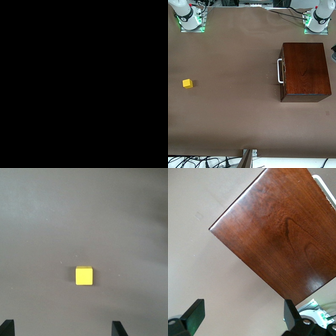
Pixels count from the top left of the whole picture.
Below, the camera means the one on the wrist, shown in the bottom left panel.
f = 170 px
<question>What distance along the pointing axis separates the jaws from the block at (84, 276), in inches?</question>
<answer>13.0 in</answer>
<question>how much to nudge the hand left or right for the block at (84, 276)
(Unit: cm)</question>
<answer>Right 3.9 cm</answer>
